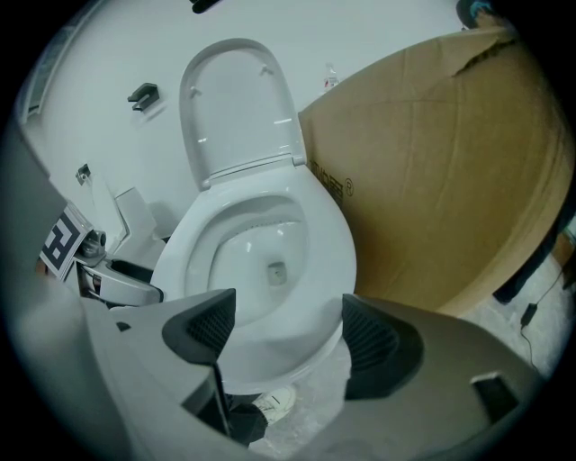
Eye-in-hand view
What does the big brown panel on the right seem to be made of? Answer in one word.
Cardboard
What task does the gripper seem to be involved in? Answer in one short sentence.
It seems to be doing a bathroom task at a toilet, such as cleaning it.
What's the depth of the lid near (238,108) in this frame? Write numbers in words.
Thirty-six centimetres.
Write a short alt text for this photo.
Gripper view of an open white toilet
